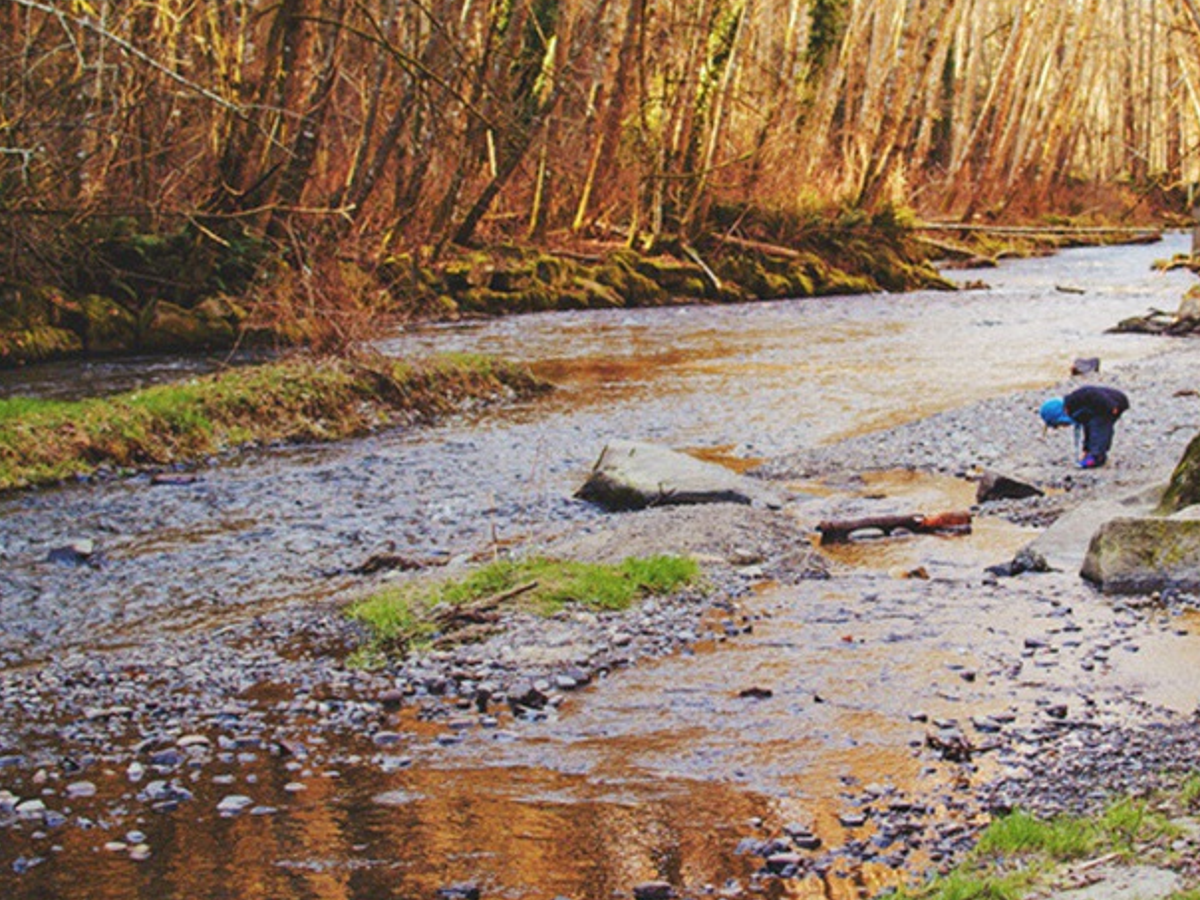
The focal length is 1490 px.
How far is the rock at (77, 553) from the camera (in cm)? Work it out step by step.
Endpoints: (48, 552), (101, 552)
Real span: about 30.6 cm
Span in pixels = 101 - 48 = 53 px
Depth = focal length * real span / span in pixels = 1490 * 30.6 / 53 = 860.3 cm
